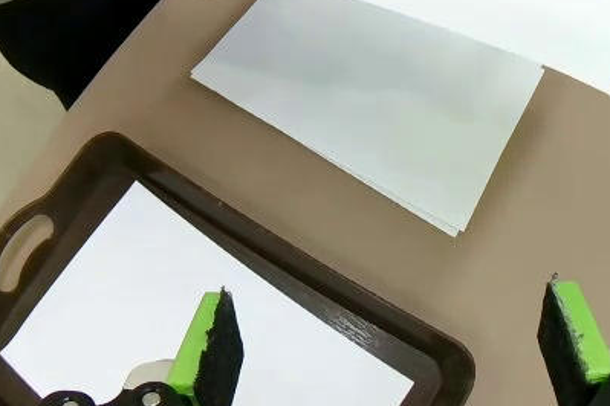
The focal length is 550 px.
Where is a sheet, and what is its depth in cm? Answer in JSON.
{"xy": [408, 103], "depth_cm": 53.1}
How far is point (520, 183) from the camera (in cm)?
50.9
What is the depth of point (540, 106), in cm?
54.7
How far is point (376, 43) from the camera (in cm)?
55.6
